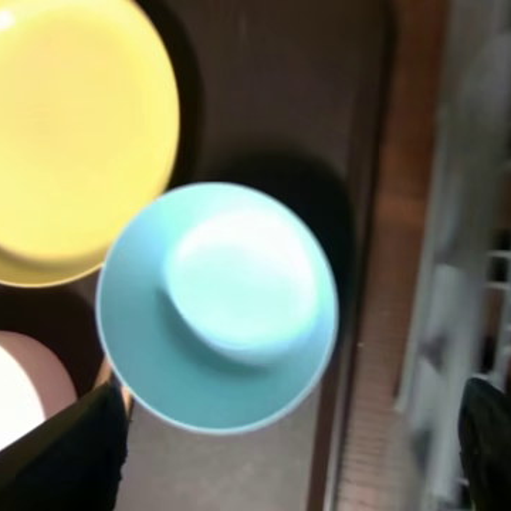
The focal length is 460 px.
Question: Before the grasp: does the light blue bowl at (220, 396) fit within a 30 cm grip aperture?
A. No
B. Yes
Answer: B.

Question: What's the depth of the yellow plate at (37, 98) in this frame?
A. 53.2 cm
B. 28.0 cm
Answer: B.

Question: please estimate depth for the light blue bowl at (220, 396)
A. 52.9 cm
B. 116.4 cm
C. 256.0 cm
D. 24.0 cm
Answer: D.

